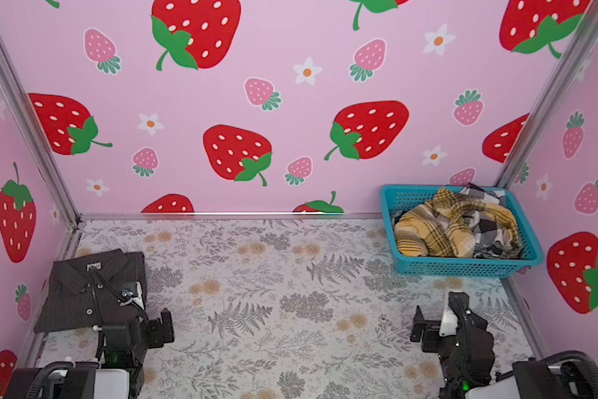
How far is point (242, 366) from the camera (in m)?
0.951
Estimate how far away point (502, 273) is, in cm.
106.8
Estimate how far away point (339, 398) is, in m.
0.903
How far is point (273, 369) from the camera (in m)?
0.947
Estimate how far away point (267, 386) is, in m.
0.918
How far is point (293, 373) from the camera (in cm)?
93.9
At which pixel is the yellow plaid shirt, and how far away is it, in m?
(436, 228), 1.056 m
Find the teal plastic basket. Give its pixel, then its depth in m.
(410, 266), 1.055 m
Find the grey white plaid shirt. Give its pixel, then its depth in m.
(491, 240), 1.015 m
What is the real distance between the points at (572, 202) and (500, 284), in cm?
25.7
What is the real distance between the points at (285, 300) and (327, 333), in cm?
13.0
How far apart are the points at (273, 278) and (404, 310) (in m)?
0.326
